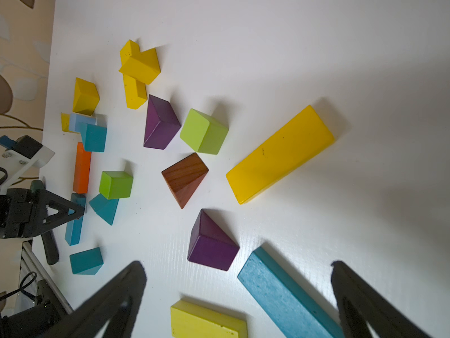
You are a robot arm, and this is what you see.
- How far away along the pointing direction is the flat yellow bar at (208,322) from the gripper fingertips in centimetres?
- 3.6 centimeters
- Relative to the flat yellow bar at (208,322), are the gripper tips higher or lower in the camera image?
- higher
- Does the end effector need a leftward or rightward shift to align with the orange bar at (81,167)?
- left
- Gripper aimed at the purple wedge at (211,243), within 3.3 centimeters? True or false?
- false
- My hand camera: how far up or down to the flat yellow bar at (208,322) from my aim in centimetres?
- down 11.5 centimeters
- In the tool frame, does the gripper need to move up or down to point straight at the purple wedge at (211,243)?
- down
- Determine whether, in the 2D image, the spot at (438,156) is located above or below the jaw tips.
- above
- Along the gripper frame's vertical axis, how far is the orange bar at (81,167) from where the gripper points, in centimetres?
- down 6.8 centimeters
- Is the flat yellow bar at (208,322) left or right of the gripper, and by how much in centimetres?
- left 2.5 centimeters
